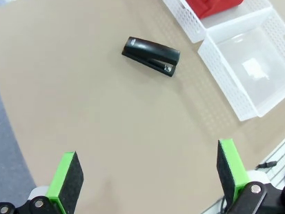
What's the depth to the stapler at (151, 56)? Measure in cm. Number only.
50.0
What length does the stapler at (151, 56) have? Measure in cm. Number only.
11.2
